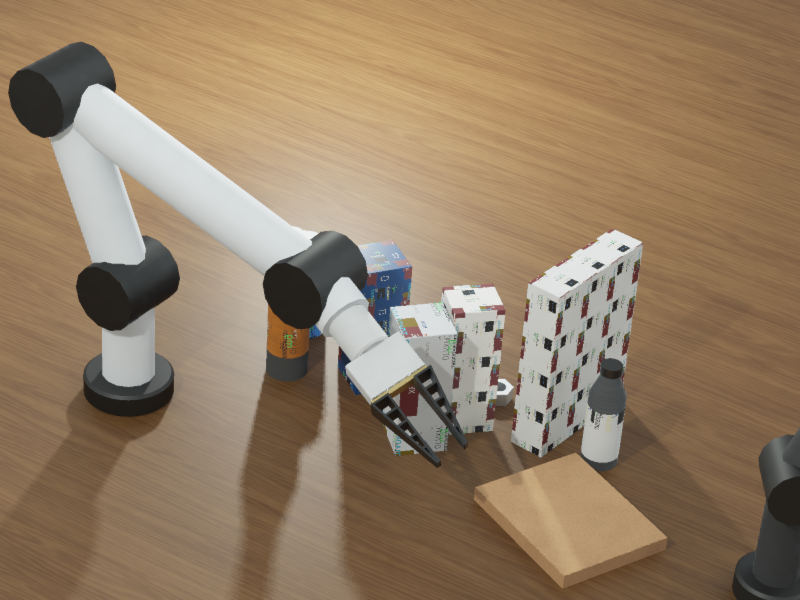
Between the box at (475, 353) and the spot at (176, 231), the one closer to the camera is the box at (475, 353).
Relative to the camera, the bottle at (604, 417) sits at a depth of 3.0 meters.
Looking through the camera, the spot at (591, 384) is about 3.1 meters away.
